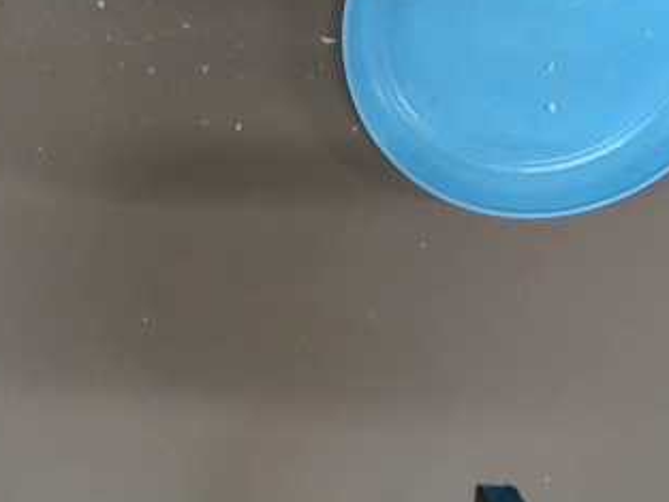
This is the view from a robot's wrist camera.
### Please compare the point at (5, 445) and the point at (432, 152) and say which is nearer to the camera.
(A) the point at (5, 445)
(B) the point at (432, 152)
B

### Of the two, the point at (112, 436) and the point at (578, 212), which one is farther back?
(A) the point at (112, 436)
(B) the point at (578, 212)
A

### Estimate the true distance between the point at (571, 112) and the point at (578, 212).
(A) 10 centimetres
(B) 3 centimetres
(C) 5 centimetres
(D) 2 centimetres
C

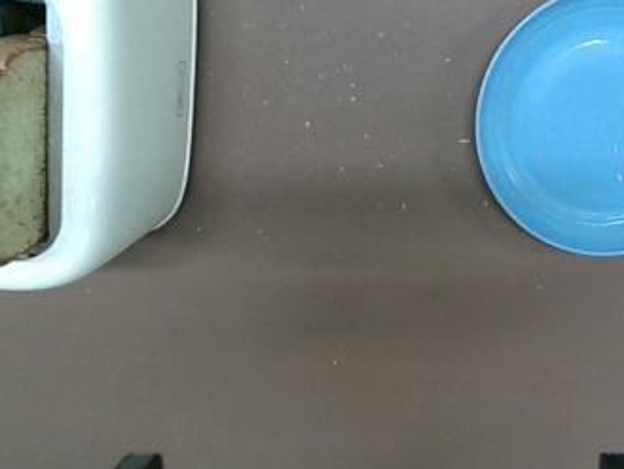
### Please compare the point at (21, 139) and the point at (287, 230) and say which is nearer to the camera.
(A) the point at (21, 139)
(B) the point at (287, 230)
A

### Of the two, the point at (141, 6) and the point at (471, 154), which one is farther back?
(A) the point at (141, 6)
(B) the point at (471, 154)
B

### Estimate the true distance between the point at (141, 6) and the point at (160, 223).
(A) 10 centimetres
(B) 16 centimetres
B

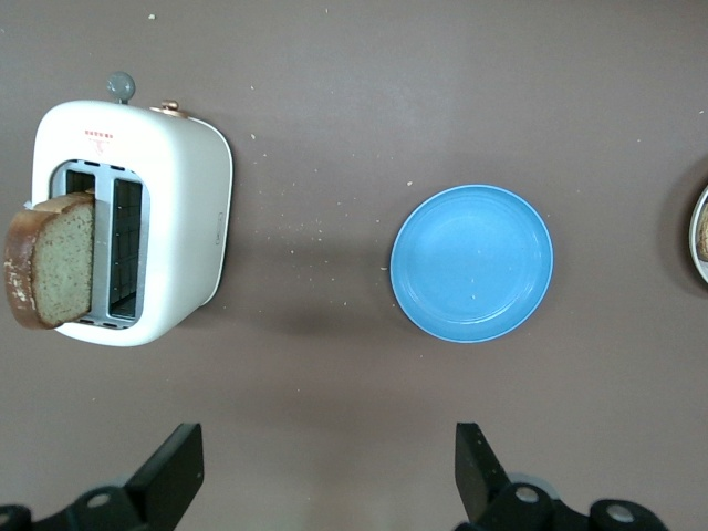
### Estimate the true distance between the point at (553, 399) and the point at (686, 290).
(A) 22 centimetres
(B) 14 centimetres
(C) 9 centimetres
A

